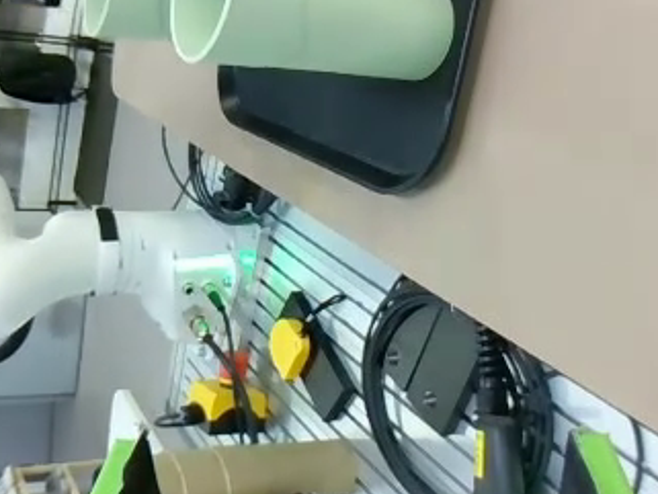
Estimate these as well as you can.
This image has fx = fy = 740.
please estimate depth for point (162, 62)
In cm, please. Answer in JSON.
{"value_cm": 88}

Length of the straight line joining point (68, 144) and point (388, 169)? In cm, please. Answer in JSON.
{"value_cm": 400}

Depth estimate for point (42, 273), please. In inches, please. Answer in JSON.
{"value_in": 34}

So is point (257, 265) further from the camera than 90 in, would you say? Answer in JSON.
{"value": false}

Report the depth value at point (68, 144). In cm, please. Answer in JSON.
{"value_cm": 415}

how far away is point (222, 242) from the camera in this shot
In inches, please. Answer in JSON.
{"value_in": 38}

